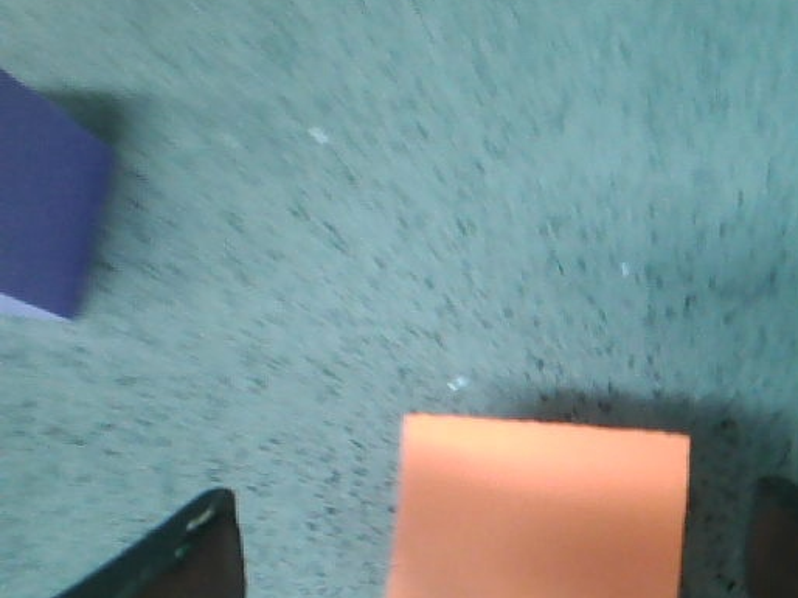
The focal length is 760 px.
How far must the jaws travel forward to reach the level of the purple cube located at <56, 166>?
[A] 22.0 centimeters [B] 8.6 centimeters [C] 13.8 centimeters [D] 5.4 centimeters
[C]
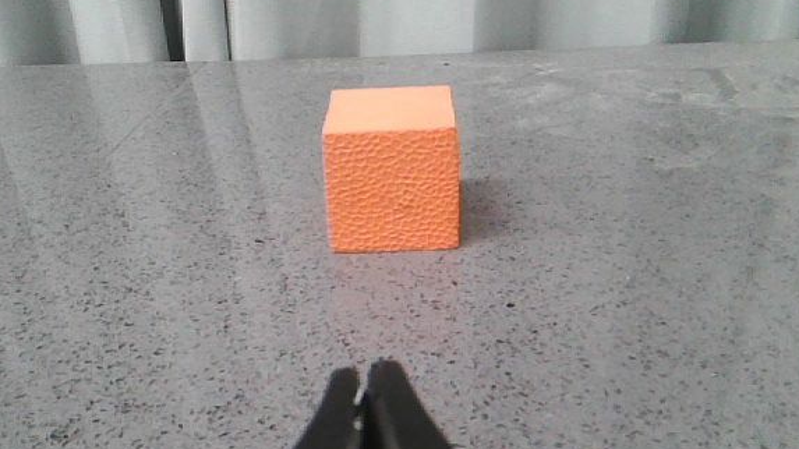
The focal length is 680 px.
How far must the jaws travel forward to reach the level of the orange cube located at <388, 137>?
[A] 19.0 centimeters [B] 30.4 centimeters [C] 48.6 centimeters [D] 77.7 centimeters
[A]
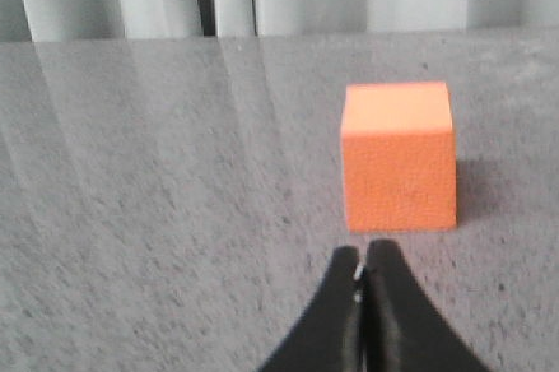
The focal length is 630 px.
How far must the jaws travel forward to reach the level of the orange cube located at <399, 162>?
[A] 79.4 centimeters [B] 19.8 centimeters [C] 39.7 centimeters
[B]
